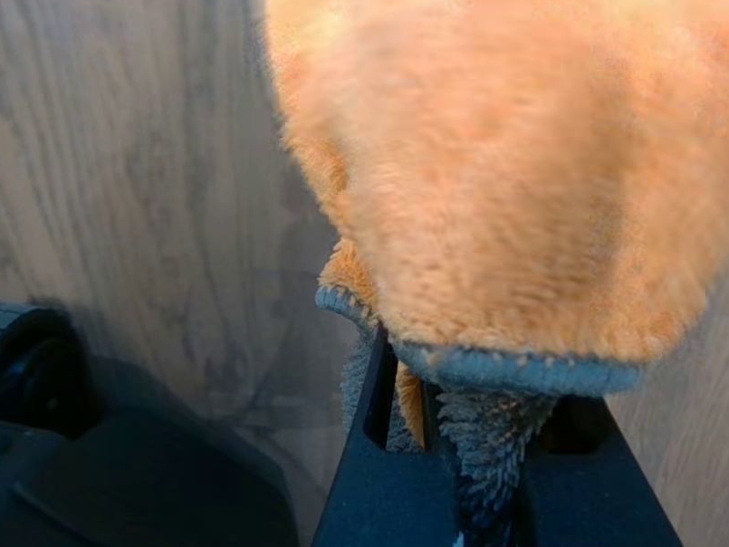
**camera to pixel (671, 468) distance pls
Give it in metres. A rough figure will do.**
0.49 metres

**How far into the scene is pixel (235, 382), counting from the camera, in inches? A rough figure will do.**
21 inches

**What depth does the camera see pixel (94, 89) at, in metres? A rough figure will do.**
0.44 metres

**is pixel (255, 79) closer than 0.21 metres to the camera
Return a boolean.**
false

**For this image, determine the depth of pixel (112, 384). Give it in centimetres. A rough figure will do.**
55 centimetres

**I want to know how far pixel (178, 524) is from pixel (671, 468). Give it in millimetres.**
411 millimetres

